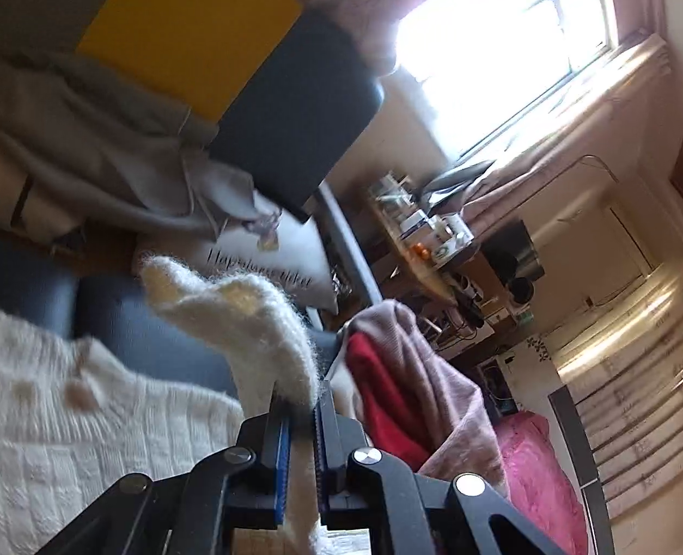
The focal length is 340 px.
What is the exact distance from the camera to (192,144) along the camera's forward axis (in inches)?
24.73

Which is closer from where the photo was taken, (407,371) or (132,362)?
(132,362)

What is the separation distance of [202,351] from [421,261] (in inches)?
48.25

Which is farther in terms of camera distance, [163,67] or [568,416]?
[568,416]

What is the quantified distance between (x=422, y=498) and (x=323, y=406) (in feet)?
0.15

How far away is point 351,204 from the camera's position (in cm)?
142.7

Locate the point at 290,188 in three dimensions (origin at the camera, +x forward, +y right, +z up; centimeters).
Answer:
(89.6, -13.9, 25.0)

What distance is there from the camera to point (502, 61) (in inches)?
47.34

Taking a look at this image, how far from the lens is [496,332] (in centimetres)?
243.9

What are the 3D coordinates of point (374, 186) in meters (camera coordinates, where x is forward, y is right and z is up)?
(1.359, 0.145, 0.381)

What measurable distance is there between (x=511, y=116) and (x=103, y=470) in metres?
1.99

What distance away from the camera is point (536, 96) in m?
1.42

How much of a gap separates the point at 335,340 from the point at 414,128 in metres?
1.11

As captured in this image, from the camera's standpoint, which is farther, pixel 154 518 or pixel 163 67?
pixel 163 67

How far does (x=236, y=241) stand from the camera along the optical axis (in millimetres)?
631

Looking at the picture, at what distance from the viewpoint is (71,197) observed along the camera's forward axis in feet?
1.19

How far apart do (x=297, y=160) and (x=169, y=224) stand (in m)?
0.46

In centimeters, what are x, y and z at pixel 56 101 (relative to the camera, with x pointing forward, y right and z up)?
(33.5, -44.9, 30.5)

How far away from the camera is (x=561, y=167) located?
58.25 inches

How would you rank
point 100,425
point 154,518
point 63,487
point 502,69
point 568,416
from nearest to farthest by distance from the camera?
point 154,518 < point 63,487 < point 100,425 < point 502,69 < point 568,416

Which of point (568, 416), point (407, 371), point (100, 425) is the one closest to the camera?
point (100, 425)

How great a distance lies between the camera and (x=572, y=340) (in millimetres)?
2606

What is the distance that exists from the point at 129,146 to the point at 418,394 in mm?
642
